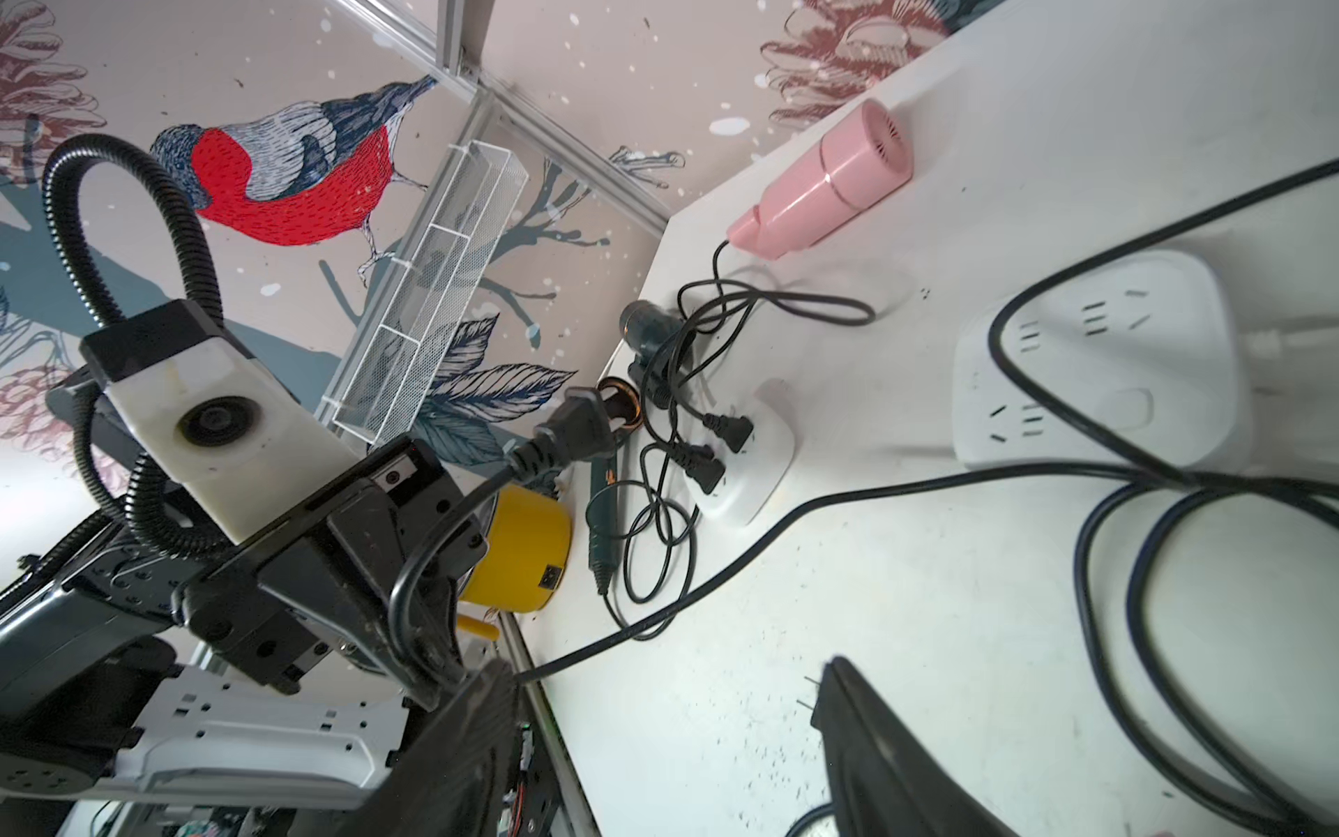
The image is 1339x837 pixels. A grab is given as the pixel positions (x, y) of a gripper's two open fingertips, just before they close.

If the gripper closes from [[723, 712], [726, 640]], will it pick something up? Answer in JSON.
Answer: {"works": false, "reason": "misses"}

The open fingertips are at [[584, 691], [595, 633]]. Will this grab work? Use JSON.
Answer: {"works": true}

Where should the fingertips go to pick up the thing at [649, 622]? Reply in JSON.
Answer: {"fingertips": [[632, 614], [638, 664]]}

